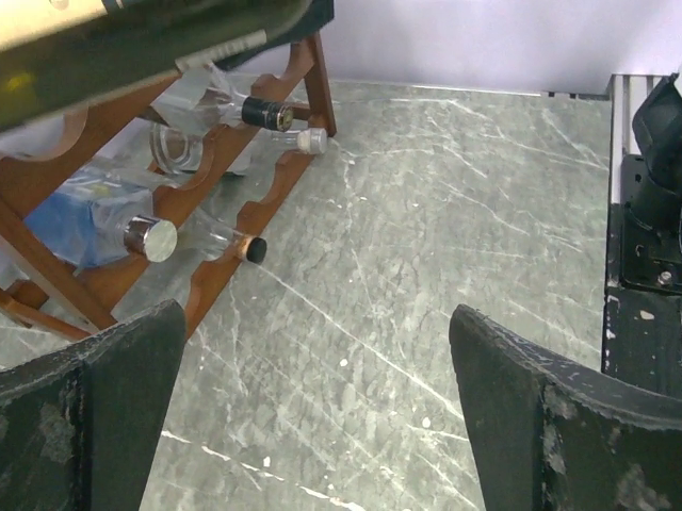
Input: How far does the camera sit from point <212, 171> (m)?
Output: It's 0.455 metres away.
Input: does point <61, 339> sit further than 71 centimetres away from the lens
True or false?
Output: False
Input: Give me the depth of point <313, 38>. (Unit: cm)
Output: Point <313, 38> sits about 56.5 centimetres away.
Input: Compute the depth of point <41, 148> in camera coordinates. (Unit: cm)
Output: 30.1 centimetres.
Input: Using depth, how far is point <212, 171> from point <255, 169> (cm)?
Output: roughly 18.8 centimetres
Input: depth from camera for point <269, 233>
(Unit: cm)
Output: It's 56.9 centimetres away.
